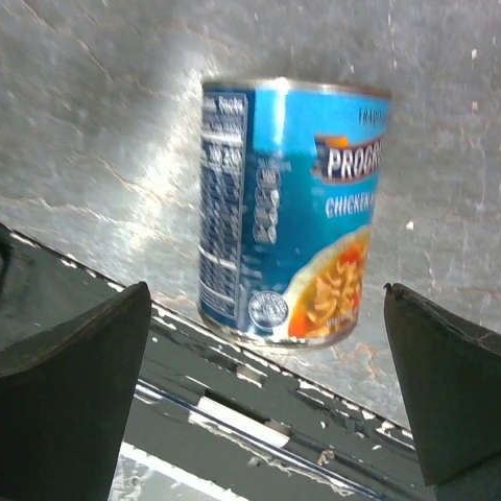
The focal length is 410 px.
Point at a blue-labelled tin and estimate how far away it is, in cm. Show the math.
Pixel: (290, 161)
Edges: (288, 348), (296, 82)
Size in pixels = √((296 − 288)² + (348 − 82)²) = 266 px
Physical size ≈ 10.7 cm
Distance from the camera = focal length × physical size / size in pixels = 410 × 10.7 / 266 = 16.5 cm
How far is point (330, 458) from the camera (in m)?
0.30
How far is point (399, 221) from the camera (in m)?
0.24
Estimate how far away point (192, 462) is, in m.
0.30
